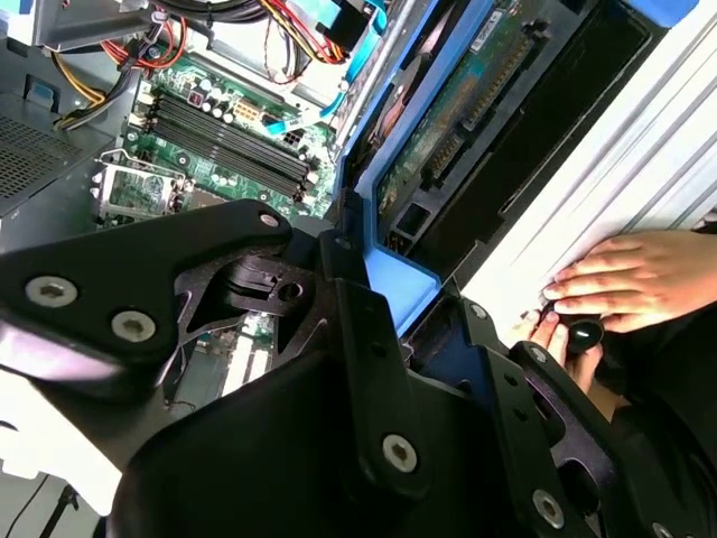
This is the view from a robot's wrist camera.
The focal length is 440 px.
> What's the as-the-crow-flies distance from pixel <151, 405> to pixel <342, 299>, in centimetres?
Looks like 4.0cm.
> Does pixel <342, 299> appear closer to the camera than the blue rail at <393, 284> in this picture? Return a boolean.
true
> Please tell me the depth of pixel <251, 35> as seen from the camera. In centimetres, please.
34.0cm or so.
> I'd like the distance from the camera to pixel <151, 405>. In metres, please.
I'd say 0.069m.
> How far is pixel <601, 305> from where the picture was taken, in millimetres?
Around 425mm.
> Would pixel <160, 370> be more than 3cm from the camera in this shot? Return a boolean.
true
